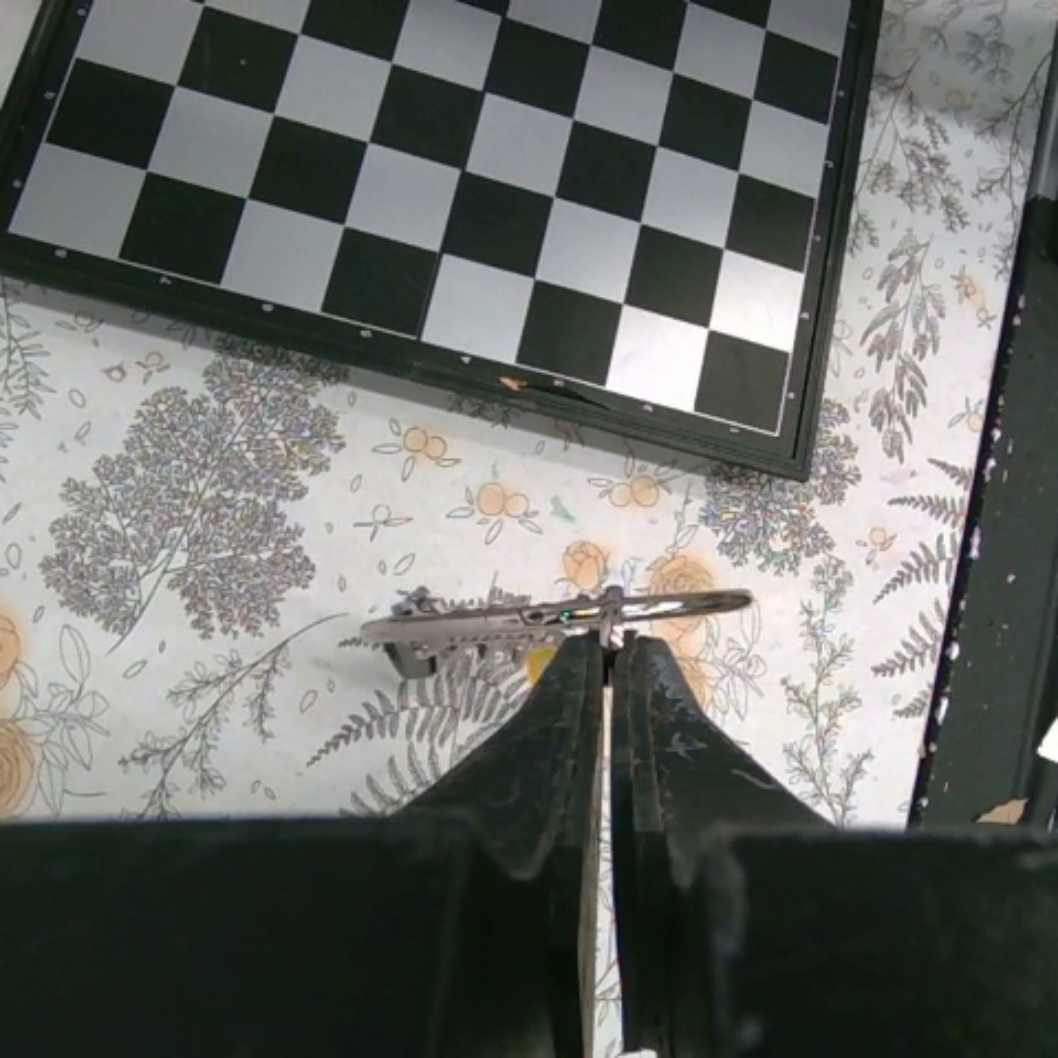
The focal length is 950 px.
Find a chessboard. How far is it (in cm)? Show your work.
Pixel: (497, 199)
Edges: (3, 111), (842, 239)
Size in pixels = √((842 − 3)² + (239 − 111)²) = 849 px
Actual size ≈ 31.7 cm
Distance from the camera = focal length × actual size / size in pixels = 950 × 31.7 / 849 = 35.5 cm
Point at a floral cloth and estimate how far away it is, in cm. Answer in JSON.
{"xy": [69, 516], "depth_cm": 33.1}
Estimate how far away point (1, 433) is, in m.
0.33
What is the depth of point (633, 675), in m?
0.12
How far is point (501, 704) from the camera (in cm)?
35.4
